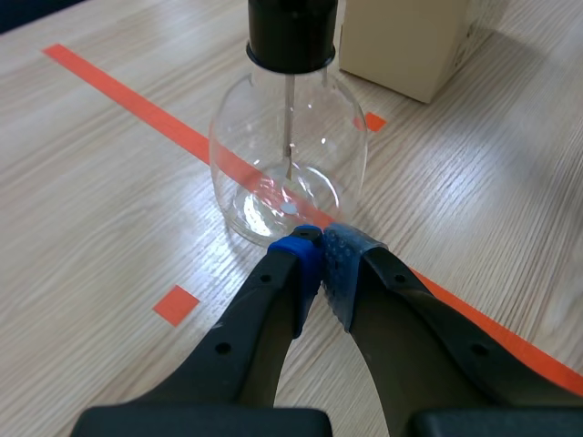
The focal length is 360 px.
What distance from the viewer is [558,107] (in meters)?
0.320

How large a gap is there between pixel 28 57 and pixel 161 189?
0.244 meters

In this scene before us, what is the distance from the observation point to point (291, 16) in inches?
5.26

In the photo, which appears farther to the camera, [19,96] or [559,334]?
[19,96]

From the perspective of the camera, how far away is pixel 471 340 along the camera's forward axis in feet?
0.227

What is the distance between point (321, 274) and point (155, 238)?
152 millimetres

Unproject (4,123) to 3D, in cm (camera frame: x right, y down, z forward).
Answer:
(-24.8, -8.8, 30.3)

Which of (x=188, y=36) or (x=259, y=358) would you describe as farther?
(x=188, y=36)

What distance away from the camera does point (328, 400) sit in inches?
7.25

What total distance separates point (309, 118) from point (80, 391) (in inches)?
7.19

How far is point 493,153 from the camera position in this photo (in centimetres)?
28.6

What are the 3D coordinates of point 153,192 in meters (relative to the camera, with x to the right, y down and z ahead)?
(-0.103, -0.025, 0.260)

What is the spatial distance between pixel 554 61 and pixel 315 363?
38.8cm

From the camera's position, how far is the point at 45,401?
0.183 m

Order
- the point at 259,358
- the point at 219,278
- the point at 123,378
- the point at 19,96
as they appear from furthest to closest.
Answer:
the point at 19,96 > the point at 219,278 > the point at 123,378 > the point at 259,358

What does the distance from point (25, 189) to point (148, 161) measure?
89 mm

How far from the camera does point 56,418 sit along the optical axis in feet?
0.585

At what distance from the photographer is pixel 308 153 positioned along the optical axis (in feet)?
0.591

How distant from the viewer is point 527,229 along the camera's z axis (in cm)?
24.4

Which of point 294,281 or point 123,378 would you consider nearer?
point 294,281

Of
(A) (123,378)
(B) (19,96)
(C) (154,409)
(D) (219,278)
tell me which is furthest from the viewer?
(B) (19,96)

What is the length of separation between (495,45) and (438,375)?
0.420 meters

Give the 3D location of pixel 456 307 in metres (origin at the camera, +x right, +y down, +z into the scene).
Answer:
(0.097, 0.048, 0.213)
